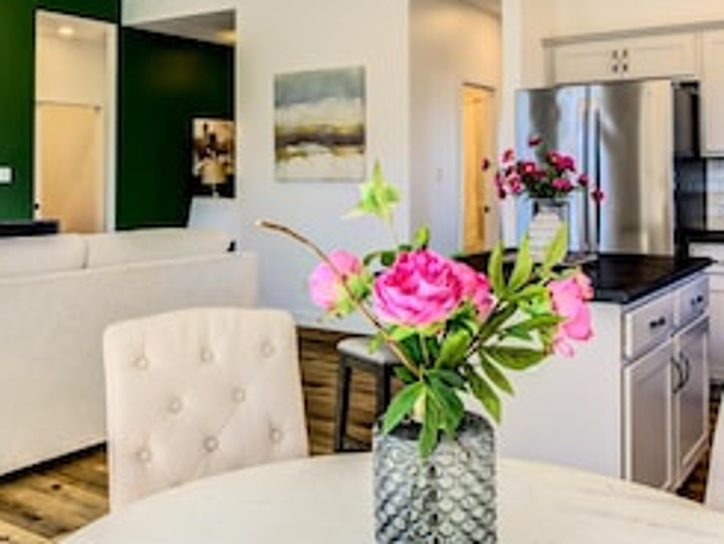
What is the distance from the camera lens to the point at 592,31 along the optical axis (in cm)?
545

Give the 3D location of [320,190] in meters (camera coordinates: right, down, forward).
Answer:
(-0.33, -0.66, 6.56)

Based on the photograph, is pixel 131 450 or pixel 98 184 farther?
pixel 98 184

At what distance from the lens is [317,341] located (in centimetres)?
618

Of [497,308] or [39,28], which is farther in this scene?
[39,28]

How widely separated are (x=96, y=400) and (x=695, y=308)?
2.56 meters

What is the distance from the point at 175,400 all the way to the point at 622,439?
1.52 m

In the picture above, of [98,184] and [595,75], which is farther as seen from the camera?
[98,184]

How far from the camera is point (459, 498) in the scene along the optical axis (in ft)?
3.57

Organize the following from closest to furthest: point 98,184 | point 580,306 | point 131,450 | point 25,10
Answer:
point 580,306 < point 131,450 < point 25,10 < point 98,184

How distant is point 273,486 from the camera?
1.50 m

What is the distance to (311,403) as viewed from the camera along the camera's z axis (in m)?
4.58

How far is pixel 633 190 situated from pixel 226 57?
5.44 meters

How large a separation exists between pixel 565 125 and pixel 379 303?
414 centimetres

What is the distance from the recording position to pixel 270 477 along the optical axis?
5.06 ft

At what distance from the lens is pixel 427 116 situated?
6.26 meters

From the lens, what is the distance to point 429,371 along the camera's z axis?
3.53 feet

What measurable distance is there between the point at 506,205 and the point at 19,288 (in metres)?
3.02

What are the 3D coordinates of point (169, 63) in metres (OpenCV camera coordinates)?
(-1.92, -2.09, 8.16)

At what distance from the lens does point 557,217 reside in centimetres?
338

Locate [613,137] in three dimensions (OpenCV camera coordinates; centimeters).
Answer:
(142, -78, 477)

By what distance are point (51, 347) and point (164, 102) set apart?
5015 mm

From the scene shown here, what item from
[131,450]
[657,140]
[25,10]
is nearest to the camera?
[131,450]
